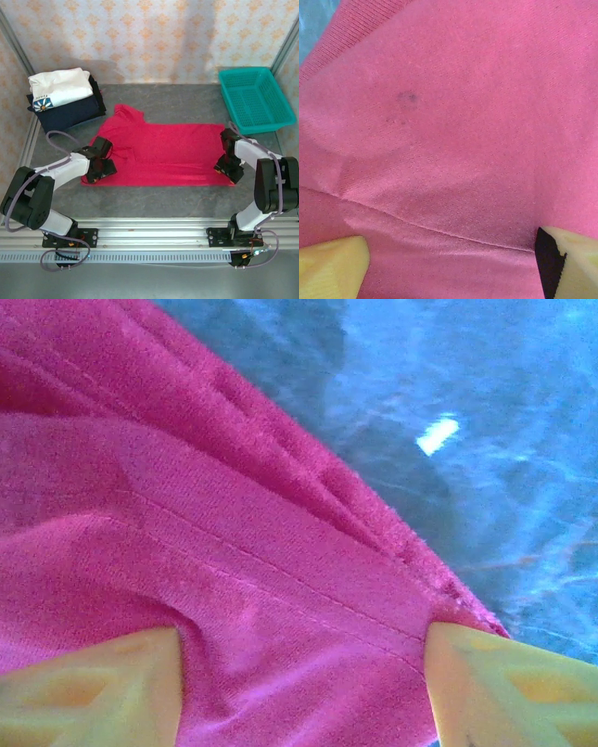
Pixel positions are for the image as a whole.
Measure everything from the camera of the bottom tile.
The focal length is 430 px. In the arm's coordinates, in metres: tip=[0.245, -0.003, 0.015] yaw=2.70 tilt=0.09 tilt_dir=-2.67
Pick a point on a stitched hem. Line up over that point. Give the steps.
Stitched hem: pixel (312, 520)
Going straight down, the gripper lands at: (308, 642)
Offset right in the image ≈ 0.001 m
Offset up in the image ≈ 0.029 m
Image right, in the arm's axes = (cos(yaw), sin(yaw)) = (cos(2.70), sin(2.70)) = (-0.904, 0.427)
Image up, in the arm's axes = (-sin(yaw), cos(yaw)) = (-0.427, -0.904)
Move = offset right × image right + offset up × image up = 0.001 × (-0.904, 0.427) + 0.029 × (-0.427, -0.904) = (-0.013, -0.026) m
Target = tip + move = (0.245, -0.003) + (-0.013, -0.026) = (0.232, -0.029) m
Length of the move = √((-0.013)² + (-0.026)²) = 0.029 m
Lined up to begin with (within 0.02 m)? 0.029 ≥ 0.02, so no
